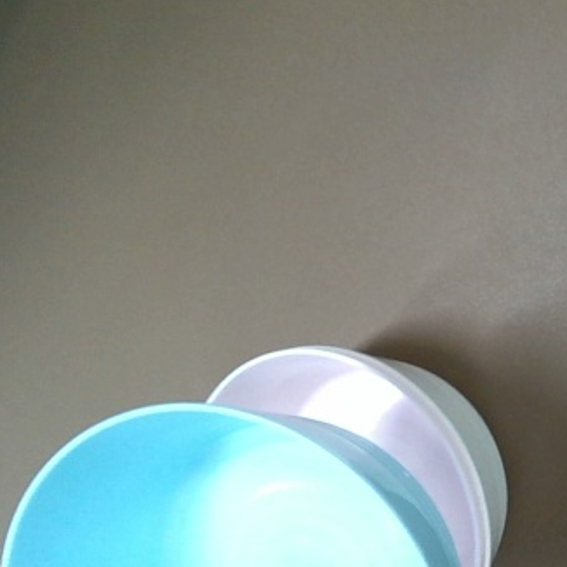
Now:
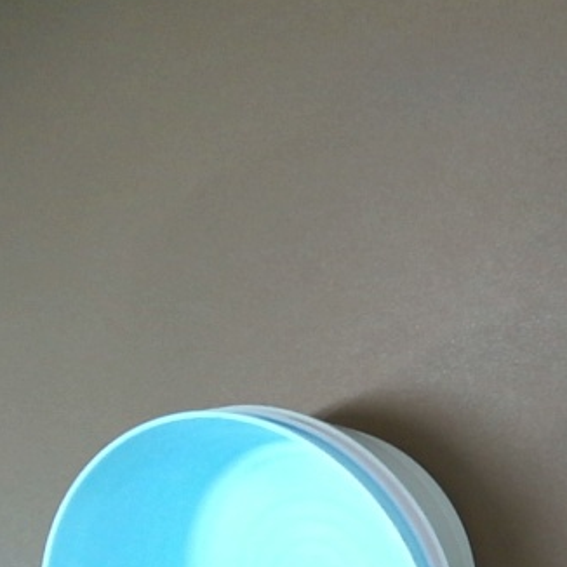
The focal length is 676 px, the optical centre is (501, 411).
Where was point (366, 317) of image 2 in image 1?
[435, 299]
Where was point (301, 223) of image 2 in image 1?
[366, 230]
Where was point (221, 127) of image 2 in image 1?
[284, 162]
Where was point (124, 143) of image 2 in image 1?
[207, 193]
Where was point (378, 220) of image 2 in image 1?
[430, 214]
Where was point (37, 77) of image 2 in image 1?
[128, 153]
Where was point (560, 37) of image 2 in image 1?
[556, 18]
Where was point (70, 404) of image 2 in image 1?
hidden
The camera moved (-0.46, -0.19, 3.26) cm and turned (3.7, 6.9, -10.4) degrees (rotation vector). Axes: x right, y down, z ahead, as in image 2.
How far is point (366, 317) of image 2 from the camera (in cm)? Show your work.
Same point in image 1: (435, 299)
Lens distortion: small
With the camera's turn undone = (435, 299) rotated by (-3.7, -6.9, 10.4) degrees = (371, 324)
Disparity in y = 324 − 317 = 7 px, too small to triangulate
Depth by eye ≈ 21.9 cm
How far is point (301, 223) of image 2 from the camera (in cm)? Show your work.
Same point in image 1: (366, 230)
Lens distortion: small
With the camera's turn undone = (366, 230) rotated by (-3.7, -6.9, 10.4) degrees = (314, 242)
Disparity in y = 242 − 223 = 19 px
Pixels from centre = 242 − 411 = -169 px
Depth = (focal length × move down − pixels from centre × move ahead) / disparity = (676 × (-0.19) − (-169) × 3.26) / 19 = (-128.44 − (-550.94)) / 19 = 422.5 / 19 = 22.2 cm
